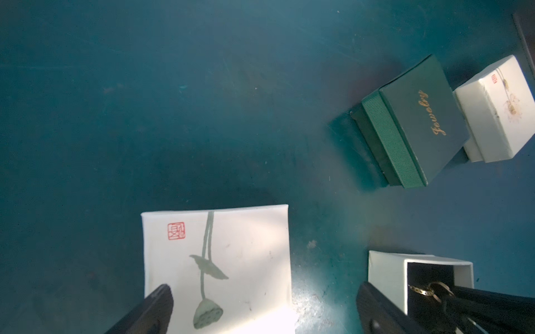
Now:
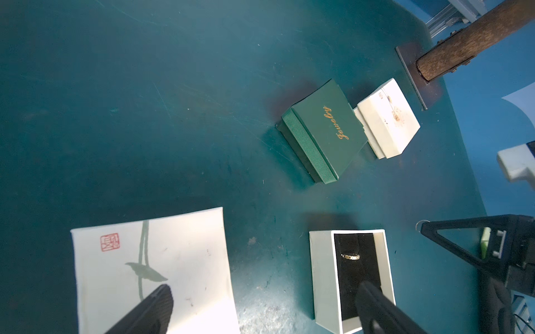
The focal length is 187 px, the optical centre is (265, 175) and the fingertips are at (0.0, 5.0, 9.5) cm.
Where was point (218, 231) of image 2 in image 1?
[282, 231]
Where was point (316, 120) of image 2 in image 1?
[407, 108]
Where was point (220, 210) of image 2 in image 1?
[285, 208]
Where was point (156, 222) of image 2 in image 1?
[220, 215]
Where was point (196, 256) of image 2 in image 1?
[258, 257]
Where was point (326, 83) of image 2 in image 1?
[425, 61]
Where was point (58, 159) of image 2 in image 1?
[131, 136]
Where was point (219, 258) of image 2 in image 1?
[281, 262]
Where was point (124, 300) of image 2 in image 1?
[186, 293]
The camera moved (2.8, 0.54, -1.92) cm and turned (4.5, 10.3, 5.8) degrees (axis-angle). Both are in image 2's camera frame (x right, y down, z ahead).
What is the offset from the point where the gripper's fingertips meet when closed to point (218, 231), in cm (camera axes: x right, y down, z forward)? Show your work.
Same point in image 1: (282, 231)
Lens distortion: small
Without the rotation = (282, 231) rotated by (-4.5, -10.3, -5.8) degrees = (255, 247)
Disparity in x = 255 − 218 = 37 px
Pixels from centre = 255 − 265 = -10 px
Depth = (focal length × move right − pixels from centre × move ahead) / disparity = (187 × 2.8 − (-10) × (-1.92)) / 37 = (523.6 − 19.2) / 37 = 504.4 / 37 = 13.6 cm
Right of the camera ≈ -3.4 cm
Down from the camera ≈ 3.7 cm
Offset = (right, down, depth) − fingertips = (-3.4, 3.7, 13.6) − (0.0, 5.0, 9.5) = (-3.4, -1.3, 4.1) cm
Would the fingertips close on that exact spot? no
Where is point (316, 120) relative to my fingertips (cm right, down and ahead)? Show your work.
Same point in image 1: (407, 108)
Lens distortion: small
Without the rotation = (407, 108) rotated by (-4.5, -10.3, -5.8) degrees = (352, 120)
Disparity in x = 352 − 316 = 36 px
Pixels from centre = 352 − 265 = 87 px
Depth = (focal length × move right − pixels from centre × move ahead) / disparity = (187 × 2.8 − 87 × (-1.92)) / 36 = (523.6 − (-167.04)) / 36 = 690.64 / 36 = 19.2 cm
Right of the camera ≈ 5.2 cm
Down from the camera ≈ -5.4 cm
Offset = (right, down, depth) − fingertips = (5.2, -5.4, 19.2) − (0.0, 5.0, 9.5) = (5.2, -10.4, 9.7) cm
Would the fingertips close on that exact spot? no
